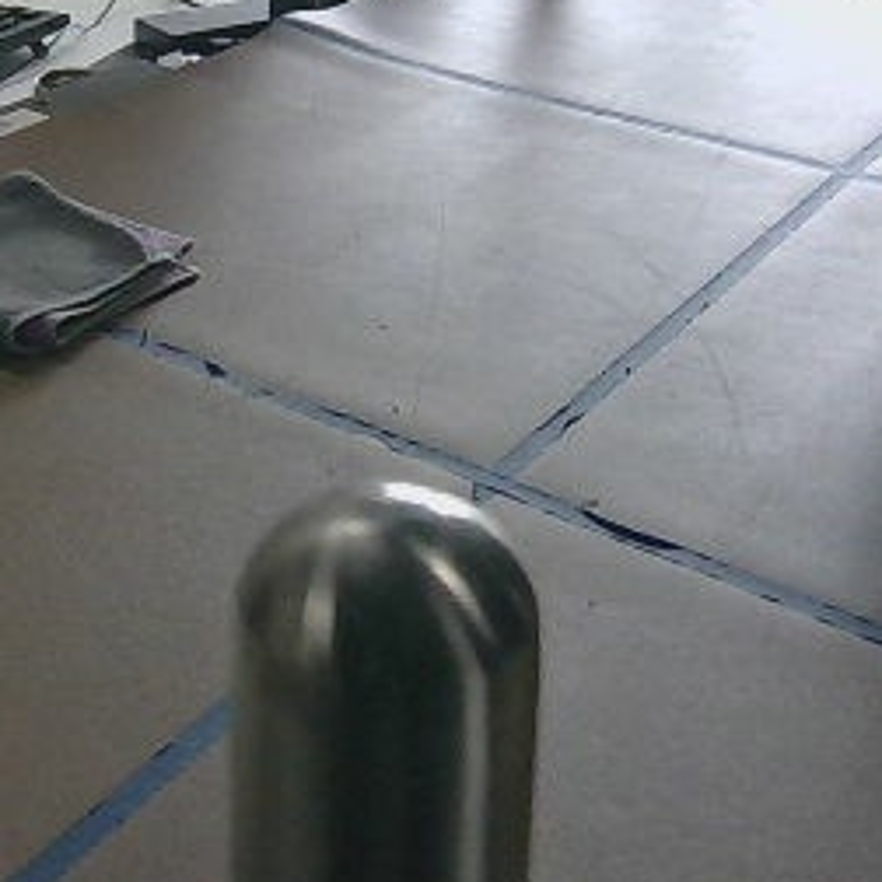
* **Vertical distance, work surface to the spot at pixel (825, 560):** 0.0 inches.
